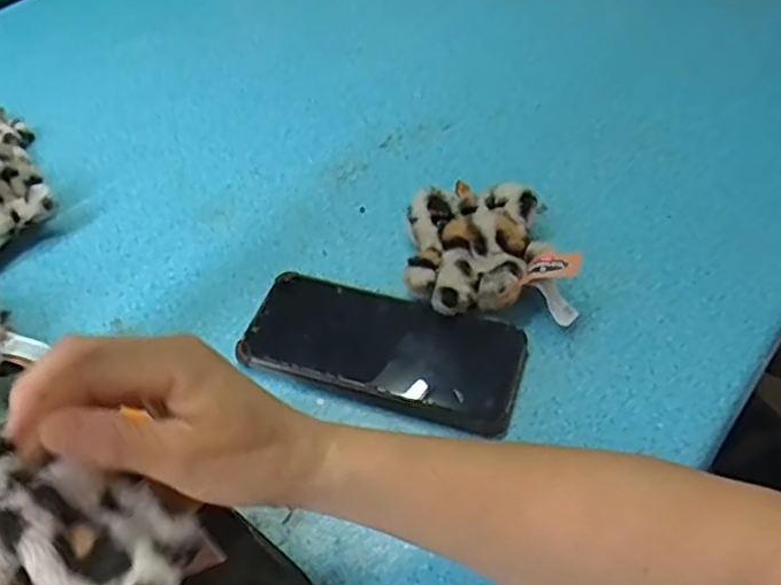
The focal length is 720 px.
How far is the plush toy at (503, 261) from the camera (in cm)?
48.8
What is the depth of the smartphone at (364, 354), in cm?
44.8
